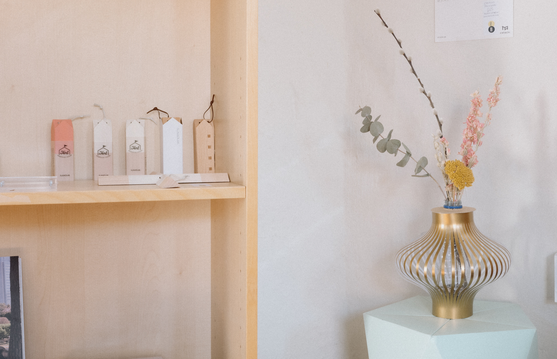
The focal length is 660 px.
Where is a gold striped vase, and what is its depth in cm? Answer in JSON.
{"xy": [453, 261], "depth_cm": 119.3}
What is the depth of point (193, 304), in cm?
123.2
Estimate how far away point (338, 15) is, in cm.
138.5
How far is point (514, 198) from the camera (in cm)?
134.5
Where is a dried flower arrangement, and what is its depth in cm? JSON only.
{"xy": [443, 150], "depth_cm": 131.9}
